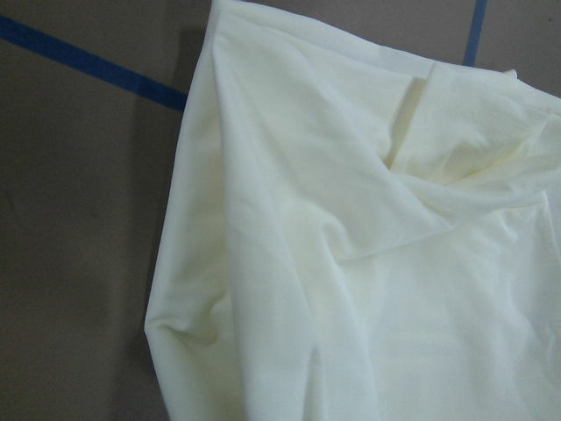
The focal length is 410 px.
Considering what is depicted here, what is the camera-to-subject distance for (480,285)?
10.69 inches

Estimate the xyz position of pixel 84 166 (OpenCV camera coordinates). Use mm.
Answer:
(-91, -21, 189)

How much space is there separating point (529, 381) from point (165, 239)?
274 millimetres

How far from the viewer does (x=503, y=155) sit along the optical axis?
27.0cm

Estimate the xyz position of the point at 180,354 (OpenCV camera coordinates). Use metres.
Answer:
(-0.048, 0.068, 0.193)

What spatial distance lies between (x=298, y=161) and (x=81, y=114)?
0.11 m

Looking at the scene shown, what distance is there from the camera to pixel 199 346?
198mm

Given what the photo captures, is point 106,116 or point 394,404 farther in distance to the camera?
point 394,404

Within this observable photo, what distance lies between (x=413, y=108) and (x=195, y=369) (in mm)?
189

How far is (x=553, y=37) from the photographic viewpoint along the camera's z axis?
0.33m

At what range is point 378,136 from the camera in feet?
0.78

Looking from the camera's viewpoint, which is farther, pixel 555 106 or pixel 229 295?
pixel 555 106

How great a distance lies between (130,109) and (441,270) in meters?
0.21

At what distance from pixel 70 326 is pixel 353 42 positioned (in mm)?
209

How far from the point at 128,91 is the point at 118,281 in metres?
0.09

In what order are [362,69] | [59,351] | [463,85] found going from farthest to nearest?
[463,85]
[362,69]
[59,351]

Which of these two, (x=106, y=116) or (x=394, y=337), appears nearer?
(x=106, y=116)

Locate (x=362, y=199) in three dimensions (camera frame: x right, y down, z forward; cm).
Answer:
(4.5, -0.7, 22.3)

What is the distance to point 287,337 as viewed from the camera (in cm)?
18.0

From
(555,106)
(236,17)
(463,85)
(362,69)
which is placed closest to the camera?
(236,17)

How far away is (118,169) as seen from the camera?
0.20 meters

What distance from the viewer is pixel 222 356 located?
20.0cm

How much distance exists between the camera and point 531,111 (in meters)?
0.27
